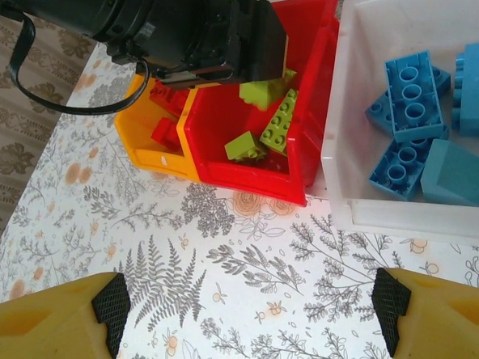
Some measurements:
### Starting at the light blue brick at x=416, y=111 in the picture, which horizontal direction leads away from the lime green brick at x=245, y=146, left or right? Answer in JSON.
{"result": "right"}

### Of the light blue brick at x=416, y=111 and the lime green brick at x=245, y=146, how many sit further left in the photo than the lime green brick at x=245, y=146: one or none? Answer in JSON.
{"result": "none"}

